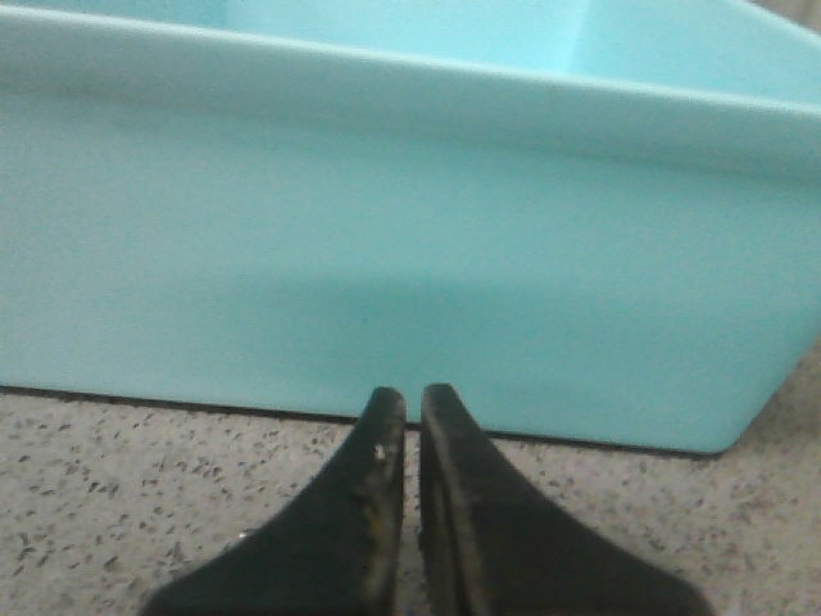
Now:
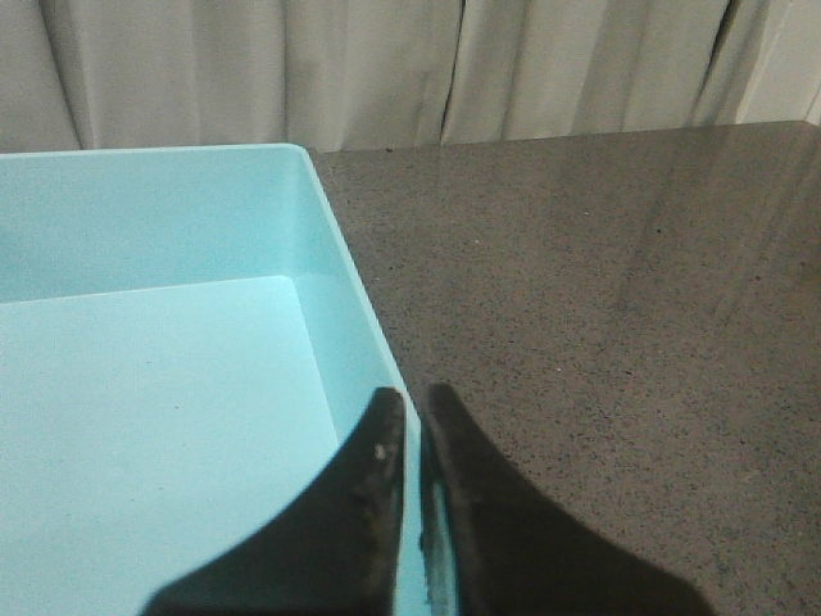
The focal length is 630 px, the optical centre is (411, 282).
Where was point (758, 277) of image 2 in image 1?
out of view
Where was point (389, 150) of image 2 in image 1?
hidden
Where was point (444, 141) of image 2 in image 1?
hidden
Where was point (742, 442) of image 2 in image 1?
out of view
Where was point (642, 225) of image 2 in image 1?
out of view
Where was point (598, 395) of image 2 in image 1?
out of view
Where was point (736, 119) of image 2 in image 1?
out of view
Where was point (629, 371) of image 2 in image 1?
out of view
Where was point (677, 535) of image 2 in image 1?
out of view
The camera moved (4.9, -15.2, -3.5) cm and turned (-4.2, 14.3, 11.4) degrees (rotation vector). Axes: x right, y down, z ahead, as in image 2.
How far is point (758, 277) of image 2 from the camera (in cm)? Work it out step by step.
Match in image 1: out of view, so can't triangulate
Depth by eye ≈ 53.6 cm
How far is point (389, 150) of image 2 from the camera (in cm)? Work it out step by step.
Match in image 1: hidden, so can't triangulate
Depth by eye ≈ 66.2 cm
